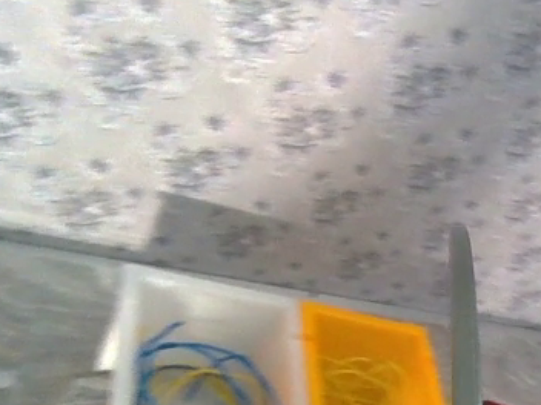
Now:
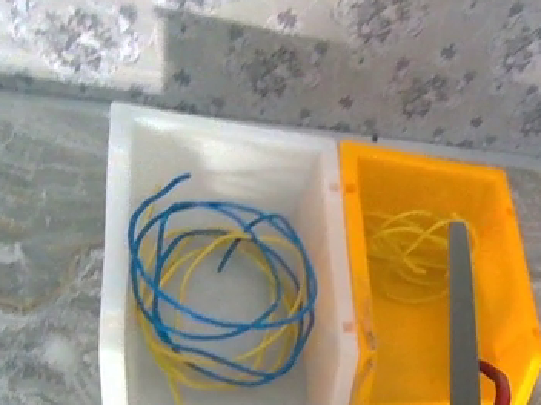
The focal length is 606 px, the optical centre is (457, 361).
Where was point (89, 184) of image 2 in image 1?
[79, 323]
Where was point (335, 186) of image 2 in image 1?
[297, 335]
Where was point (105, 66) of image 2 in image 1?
[100, 229]
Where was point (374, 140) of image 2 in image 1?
[315, 296]
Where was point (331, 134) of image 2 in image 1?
[282, 290]
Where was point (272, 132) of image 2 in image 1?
[249, 292]
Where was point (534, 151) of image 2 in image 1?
[442, 310]
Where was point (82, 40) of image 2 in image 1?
[87, 209]
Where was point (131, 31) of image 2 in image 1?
[132, 206]
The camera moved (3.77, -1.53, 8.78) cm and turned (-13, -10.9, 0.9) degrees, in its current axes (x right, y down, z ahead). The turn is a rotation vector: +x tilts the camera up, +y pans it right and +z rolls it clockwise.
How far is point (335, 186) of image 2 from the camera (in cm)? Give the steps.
Match in image 1: (297, 335)
Lens distortion: small
Without the rotation = (297, 335) rotated by (13, 10.9, -0.9) degrees = (411, 198)
Parallax in x = 411 - 335 = 76 px
Pixels from centre = 411 - 457 = -46 px
Depth = (focal length × move right - pixels from centre × move ahead) / parallax = (606 × 3.77 - (-46) × 8.78) / 76 = (2284.62 - (-403.88)) / 76 = 2688.5 / 76 = 35.4 cm
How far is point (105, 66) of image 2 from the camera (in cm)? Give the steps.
Match in image 1: (100, 229)
Lens distortion: too large to triangulate
Depth ≈ 38.4 cm
